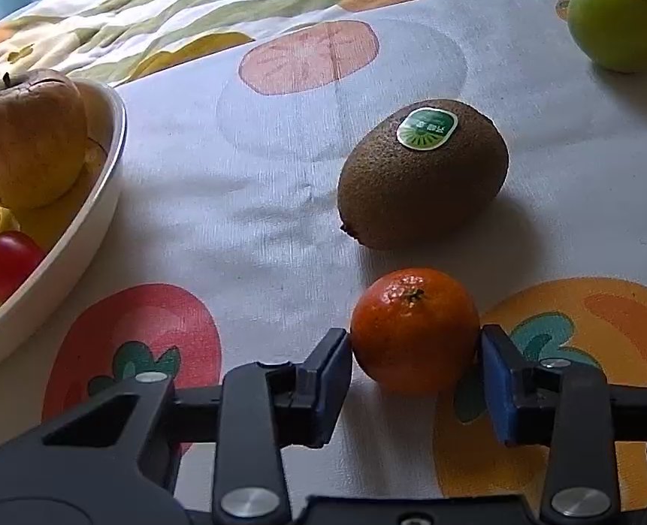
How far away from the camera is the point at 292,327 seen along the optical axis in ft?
0.62

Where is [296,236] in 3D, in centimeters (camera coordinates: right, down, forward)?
(-1.0, -1.0, 21.5)

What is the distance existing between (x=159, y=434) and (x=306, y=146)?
18.0 centimetres

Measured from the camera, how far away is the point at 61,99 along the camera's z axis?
23.1 cm

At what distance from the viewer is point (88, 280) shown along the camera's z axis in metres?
0.23

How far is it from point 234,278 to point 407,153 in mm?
79

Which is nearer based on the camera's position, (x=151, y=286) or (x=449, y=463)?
(x=449, y=463)

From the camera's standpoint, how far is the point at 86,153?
261 millimetres

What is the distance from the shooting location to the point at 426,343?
0.14m

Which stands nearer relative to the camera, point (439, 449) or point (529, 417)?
point (529, 417)

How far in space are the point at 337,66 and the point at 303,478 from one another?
21.3 cm

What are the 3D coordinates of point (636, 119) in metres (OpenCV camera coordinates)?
(0.136, -0.062, 0.212)

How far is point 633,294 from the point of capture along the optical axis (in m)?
0.16

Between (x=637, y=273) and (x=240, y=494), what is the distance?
0.505 ft

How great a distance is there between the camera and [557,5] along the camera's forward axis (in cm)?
28.5

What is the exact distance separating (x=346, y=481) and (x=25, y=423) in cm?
12.5

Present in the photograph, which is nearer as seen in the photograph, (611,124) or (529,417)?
(529,417)

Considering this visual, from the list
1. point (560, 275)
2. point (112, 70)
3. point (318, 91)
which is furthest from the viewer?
point (112, 70)

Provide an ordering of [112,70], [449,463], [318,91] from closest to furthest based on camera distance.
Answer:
[449,463], [318,91], [112,70]

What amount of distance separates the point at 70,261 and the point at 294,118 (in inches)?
4.95

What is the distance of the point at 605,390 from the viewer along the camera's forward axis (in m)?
0.09

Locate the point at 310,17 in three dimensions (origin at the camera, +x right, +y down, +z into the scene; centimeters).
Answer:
(-2.5, -32.8, 70.8)

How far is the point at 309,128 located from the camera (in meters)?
0.26
